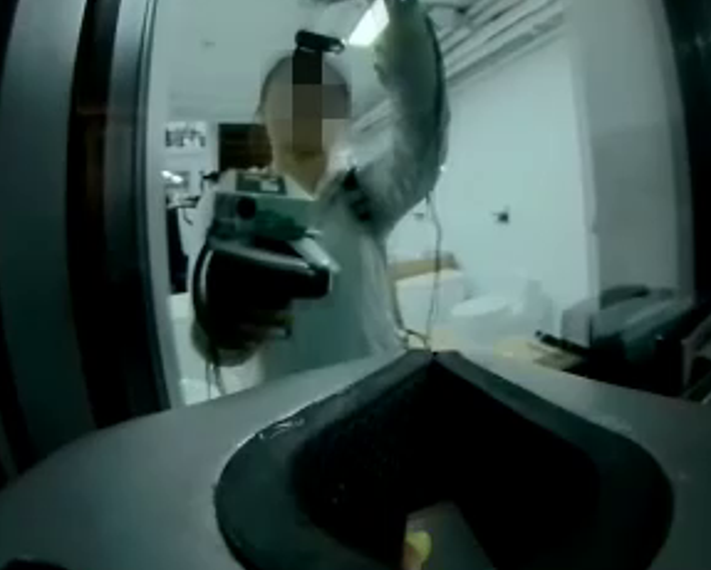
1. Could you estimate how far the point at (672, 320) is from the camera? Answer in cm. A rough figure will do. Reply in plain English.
Measured from the camera, the point at (672, 320) is 23 cm away.
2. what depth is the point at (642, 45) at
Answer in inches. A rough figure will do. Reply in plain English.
Seen from the camera, the point at (642, 45) lies at a depth of 16 in.
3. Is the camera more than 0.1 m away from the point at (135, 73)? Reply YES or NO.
YES.
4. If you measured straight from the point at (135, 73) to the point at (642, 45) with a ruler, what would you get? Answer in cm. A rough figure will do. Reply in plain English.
The distance separating the point at (135, 73) and the point at (642, 45) is roughly 69 cm.
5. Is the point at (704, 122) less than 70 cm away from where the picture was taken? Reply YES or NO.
YES.
